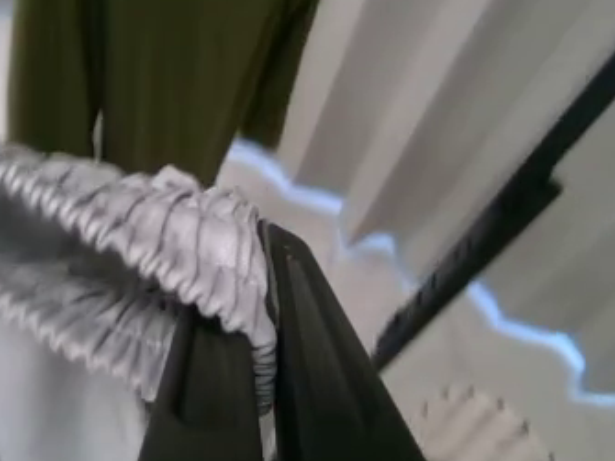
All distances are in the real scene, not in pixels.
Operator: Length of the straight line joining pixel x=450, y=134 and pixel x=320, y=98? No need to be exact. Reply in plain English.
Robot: About 0.3 metres, straight-line.
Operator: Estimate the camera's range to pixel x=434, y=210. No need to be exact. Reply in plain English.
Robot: It's about 1.3 metres away.
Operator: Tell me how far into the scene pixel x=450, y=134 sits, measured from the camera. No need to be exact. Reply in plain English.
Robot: The camera is 1.2 metres from pixel x=450, y=134.
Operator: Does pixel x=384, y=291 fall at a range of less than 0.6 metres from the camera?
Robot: No
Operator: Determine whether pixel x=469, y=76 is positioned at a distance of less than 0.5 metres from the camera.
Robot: No
